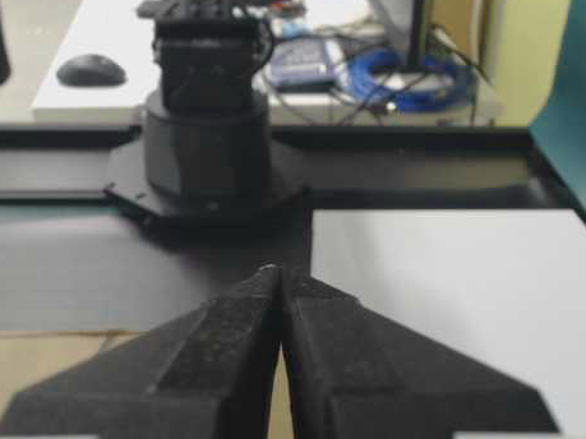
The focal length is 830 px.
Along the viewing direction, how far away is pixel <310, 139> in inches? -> ~25.8 in
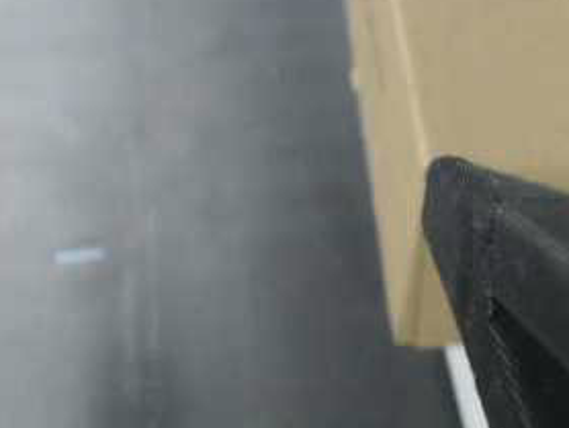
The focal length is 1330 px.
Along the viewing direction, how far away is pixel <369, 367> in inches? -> ~18.1 in
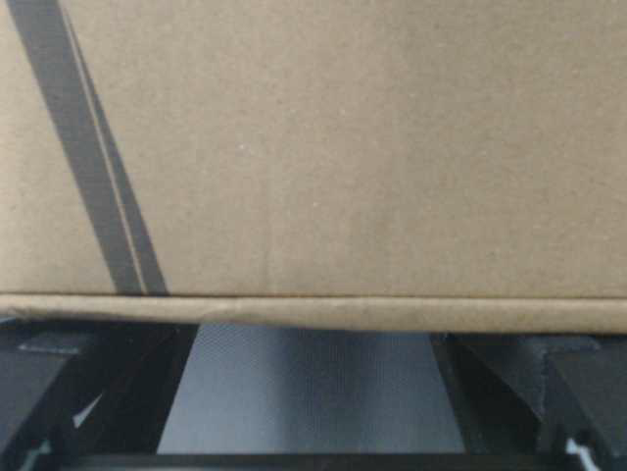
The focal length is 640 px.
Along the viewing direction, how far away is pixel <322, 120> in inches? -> ~3.4 in
